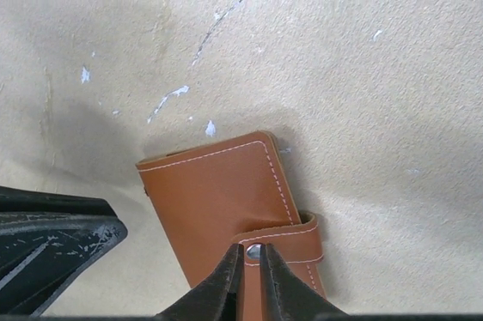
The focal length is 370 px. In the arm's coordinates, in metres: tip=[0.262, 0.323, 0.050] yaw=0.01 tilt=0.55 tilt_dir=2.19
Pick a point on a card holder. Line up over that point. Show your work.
Card holder: at (217, 188)
Where the gripper would land: (270, 223)
Offset right in the picture ≈ -0.025 m
Offset up in the picture ≈ 0.014 m
Picture right, in the arm's axes = (cos(yaw), sin(yaw)) = (cos(0.01), sin(0.01)) = (1.000, 0.010)
Picture up, in the arm's axes = (-sin(yaw), cos(yaw)) = (-0.010, 1.000)
Move = offset right × picture right + offset up × picture up = -0.025 × (1.000, 0.010) + 0.014 × (-0.010, 1.000) = (-0.025, 0.014) m
Goal = tip + move = (0.262, 0.323) + (-0.025, 0.014) = (0.237, 0.337) m
Length of the move = √((-0.025)² + 0.014²) = 0.029 m
Lined up to begin with (within 0.02 m)? 0.029 ≥ 0.02, so no
